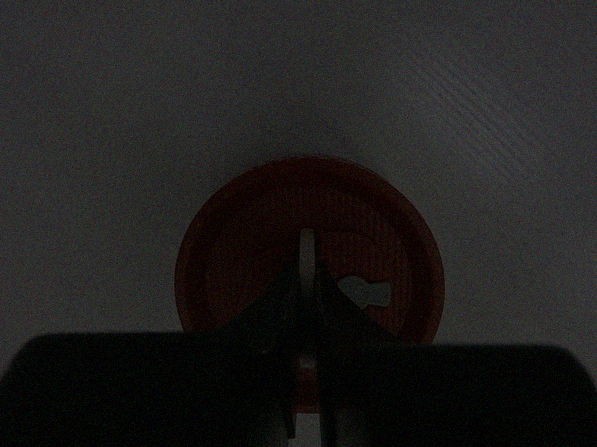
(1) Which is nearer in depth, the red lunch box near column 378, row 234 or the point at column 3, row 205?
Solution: red lunch box near column 378, row 234
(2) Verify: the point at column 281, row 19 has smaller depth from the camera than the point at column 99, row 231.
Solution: yes
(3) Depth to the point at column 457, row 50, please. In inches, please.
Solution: 7.2
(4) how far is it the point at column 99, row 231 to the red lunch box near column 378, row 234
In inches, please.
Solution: 6.4
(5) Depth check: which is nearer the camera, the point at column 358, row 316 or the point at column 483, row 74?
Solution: point at column 358, row 316
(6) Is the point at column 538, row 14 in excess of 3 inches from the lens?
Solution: yes
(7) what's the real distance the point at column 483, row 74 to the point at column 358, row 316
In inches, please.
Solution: 6.3
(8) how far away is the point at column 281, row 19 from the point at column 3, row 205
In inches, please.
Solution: 7.5
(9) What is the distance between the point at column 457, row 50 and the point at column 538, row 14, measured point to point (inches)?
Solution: 1.6
